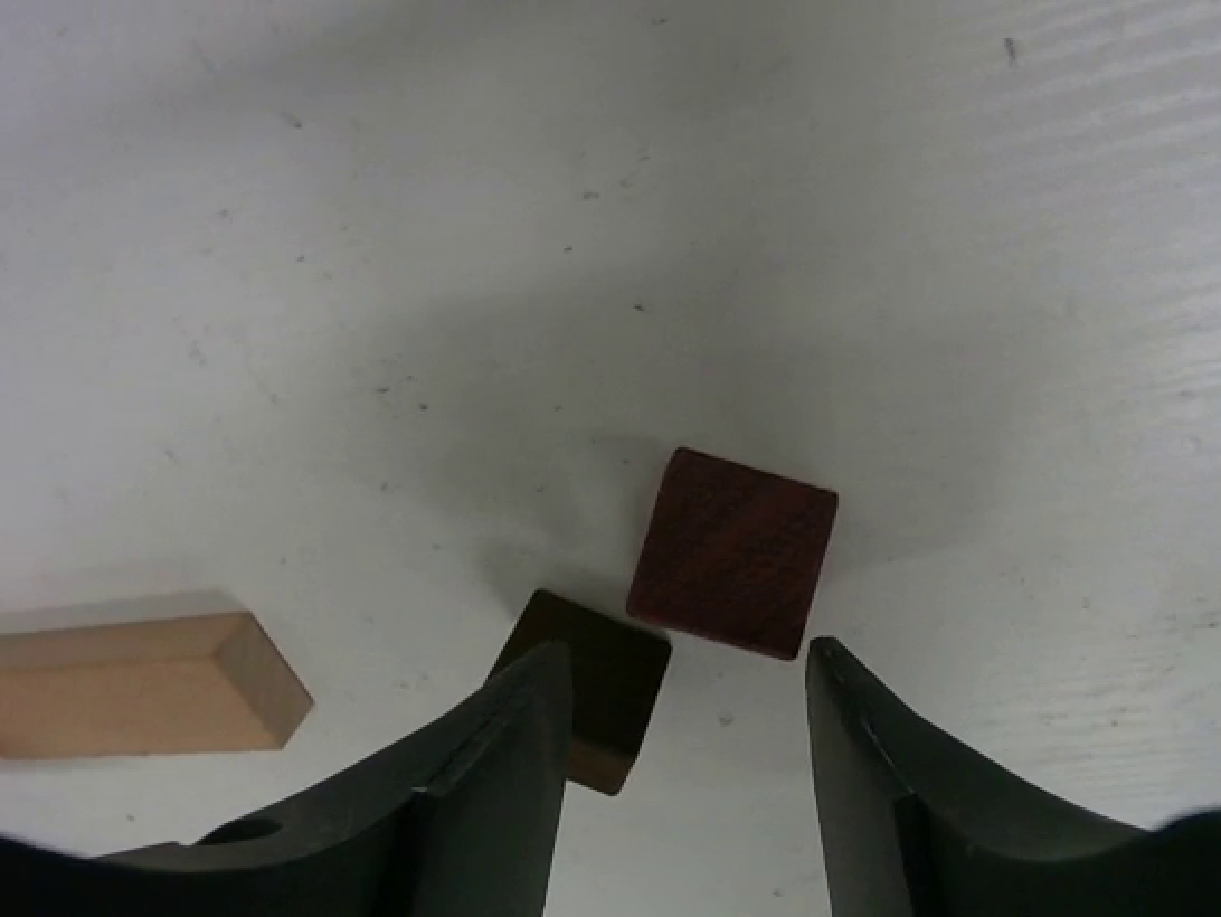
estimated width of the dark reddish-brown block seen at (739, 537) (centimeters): 2.9
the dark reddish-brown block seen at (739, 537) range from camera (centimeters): 14.8
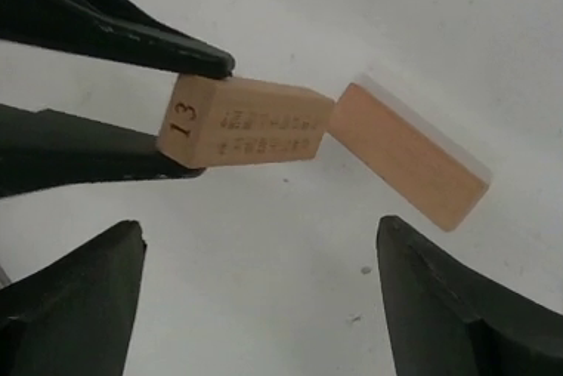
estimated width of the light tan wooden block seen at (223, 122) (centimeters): 2.6
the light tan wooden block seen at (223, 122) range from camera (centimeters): 16.8
